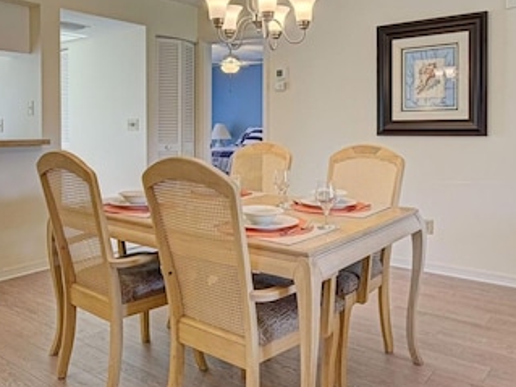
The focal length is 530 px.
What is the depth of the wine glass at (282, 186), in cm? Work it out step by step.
Opposite edges: (282, 169), (283, 207)
True size ≈ 18.1 cm
Size in pixels = √((283 − 282)² + (207 − 169)²) = 38 px
Depth = focal length × true size ÷ size in pixels = 530 × 18.1 ÷ 38 = 252.4 cm
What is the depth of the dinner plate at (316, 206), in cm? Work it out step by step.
Opposite edges: (293, 204), (358, 204)
True size ≈ 29.5 cm
Size in pixels = 358 − 293 = 65 px
Depth = focal length × true size ÷ size in pixels = 530 × 29.5 ÷ 65 = 240.5 cm
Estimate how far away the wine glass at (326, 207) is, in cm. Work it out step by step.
Opposite edges: (325, 181), (325, 229)
True size ≈ 19.0 cm
Size in pixels = 229 − 181 = 48 px
Depth = focal length × true size ÷ size in pixels = 530 × 19.0 ÷ 48 = 209.8 cm
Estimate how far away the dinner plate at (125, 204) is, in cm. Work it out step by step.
Opposite edges: (103, 201), (148, 206)
True size ≈ 20.9 cm
Size in pixels = √((148 − 103)² + (206 − 201)²) = 45 px
Depth = focal length × true size ÷ size in pixels = 530 × 20.9 ÷ 45 = 246.2 cm
